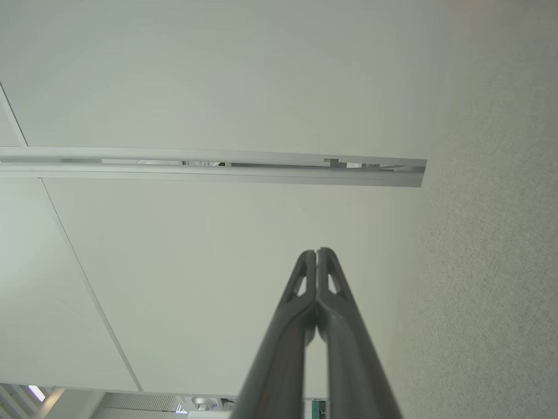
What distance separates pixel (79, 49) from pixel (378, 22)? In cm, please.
Just about 58.5 centimetres.
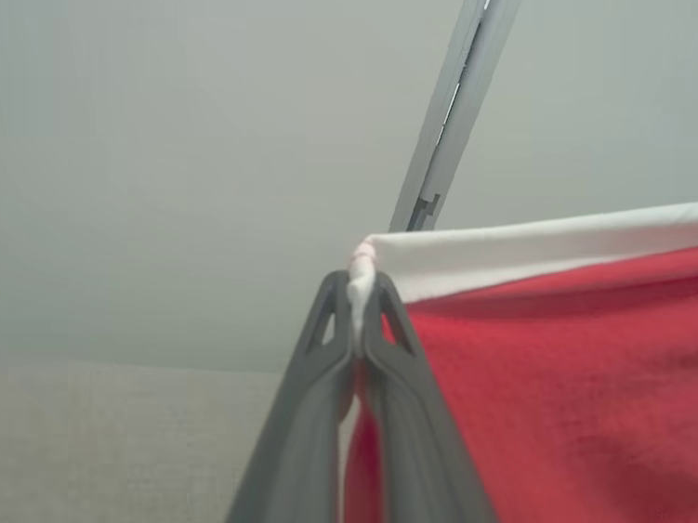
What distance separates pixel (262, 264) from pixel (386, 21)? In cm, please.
Just about 34.8 centimetres.
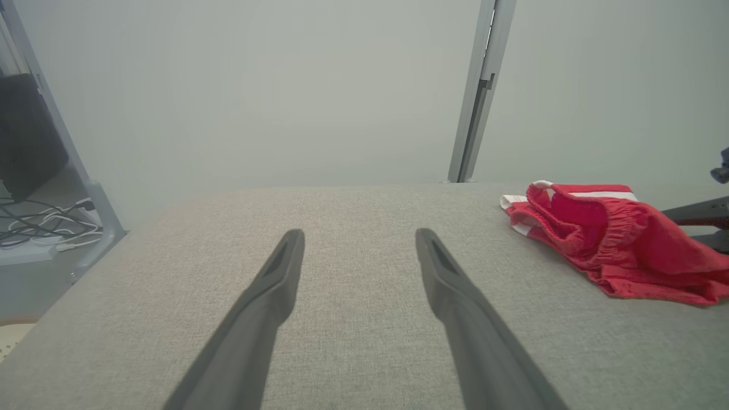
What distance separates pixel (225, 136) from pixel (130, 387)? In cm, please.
Just about 57.0 centimetres.
